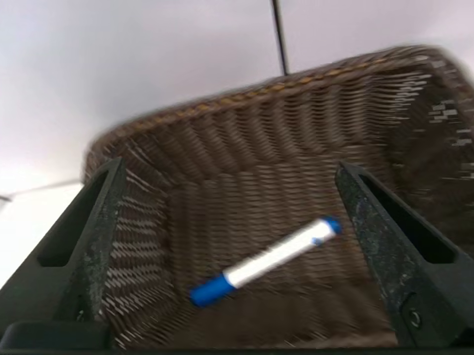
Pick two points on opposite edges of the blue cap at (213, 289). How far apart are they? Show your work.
True size ≈ 4.0 cm
Edge pixels: (191, 301), (228, 282)
Size in the image = √((228 - 191)² + (301 - 282)²) = 42 px
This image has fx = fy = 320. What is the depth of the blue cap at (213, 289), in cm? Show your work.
Depth = focal length × true size / size in the image = 320 × 4.0 / 42 = 30.5 cm
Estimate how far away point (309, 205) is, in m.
0.312
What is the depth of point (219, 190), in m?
0.343
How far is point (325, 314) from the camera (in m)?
0.232
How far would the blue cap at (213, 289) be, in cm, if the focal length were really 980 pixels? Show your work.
Depth = focal length × true size / size in the image = 980 × 4.0 / 42 = 93.3 cm
